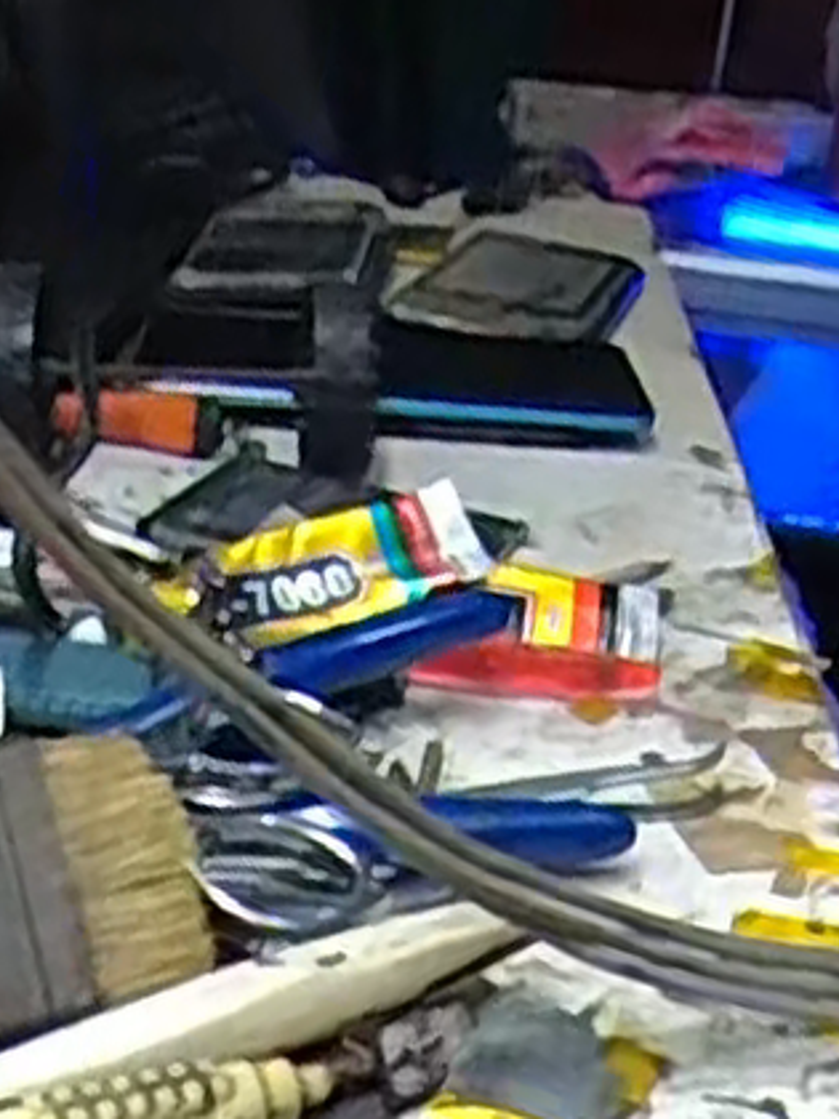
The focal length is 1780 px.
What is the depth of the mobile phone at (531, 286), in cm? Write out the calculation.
Edge pixels: (399, 283), (625, 316)
Real size parallel to the image plane: about 9.1 cm
Size in the image = sqrt((625 - 399)^2 + (316 - 283)^2) = 228 px
Distance from the camera = focal length * real size / size in the image = 1780 * 9.1 / 228 = 71.0 cm
